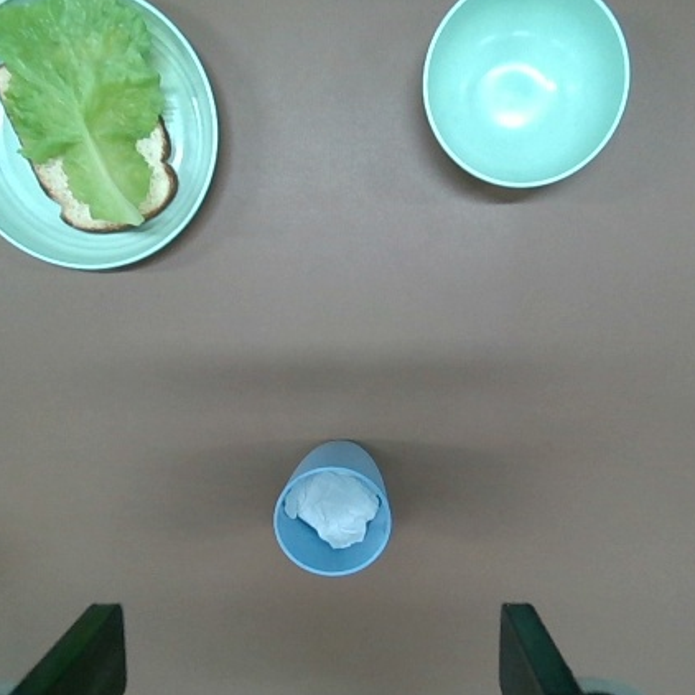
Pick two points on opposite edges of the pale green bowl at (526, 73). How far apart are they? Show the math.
Physical size ~ 13.4 cm
Opposite edges: (424, 80), (628, 80)
Apparent size = 628 - 424 = 204 px
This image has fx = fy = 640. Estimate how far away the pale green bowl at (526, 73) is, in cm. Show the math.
Depth = focal length * physical size / apparent size = 640 * 13.4 / 204 = 42.0 cm
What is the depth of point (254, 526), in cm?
54.0
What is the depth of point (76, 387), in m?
0.520
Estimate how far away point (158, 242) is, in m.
0.475
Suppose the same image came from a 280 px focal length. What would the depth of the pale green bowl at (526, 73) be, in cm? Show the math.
Depth = focal length * physical size / apparent size = 280 * 13.4 / 204 = 18.4 cm
